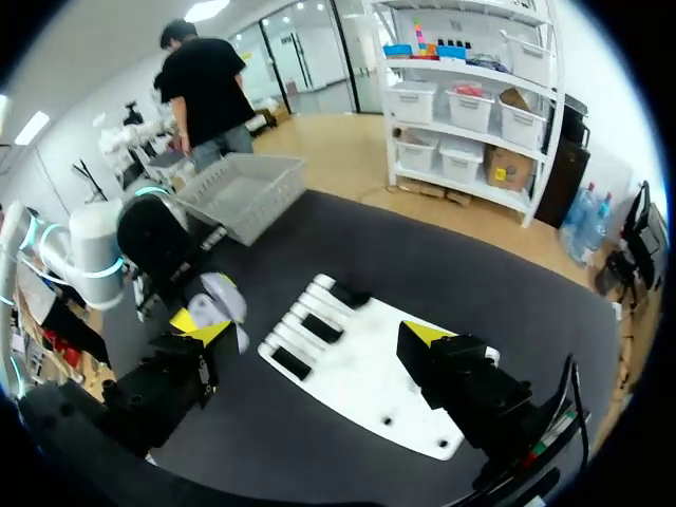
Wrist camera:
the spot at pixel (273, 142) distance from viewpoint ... 296.8 cm.
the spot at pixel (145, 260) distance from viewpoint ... 16.8 cm.
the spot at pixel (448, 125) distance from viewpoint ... 108.2 cm.
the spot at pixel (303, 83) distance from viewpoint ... 322.6 cm.
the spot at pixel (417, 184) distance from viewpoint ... 159.9 cm.
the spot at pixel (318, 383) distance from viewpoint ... 24.2 cm.
